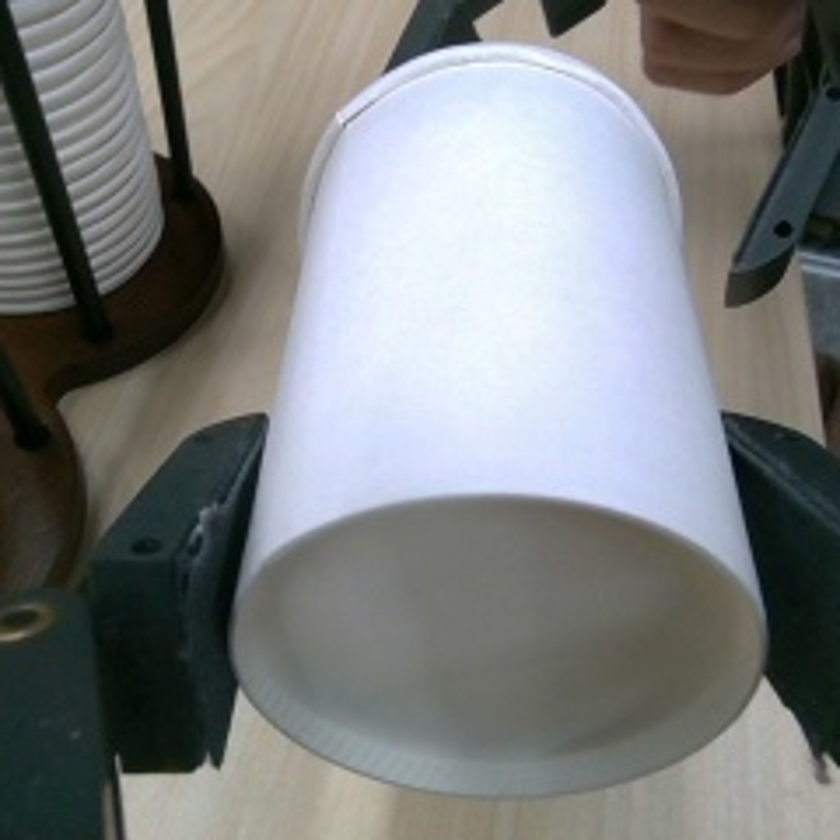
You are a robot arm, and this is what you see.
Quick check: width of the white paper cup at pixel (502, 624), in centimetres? Approximately 4.7 cm
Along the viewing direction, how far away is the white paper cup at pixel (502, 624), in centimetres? Approximately 7.5 cm
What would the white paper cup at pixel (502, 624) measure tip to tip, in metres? Approximately 0.093 m
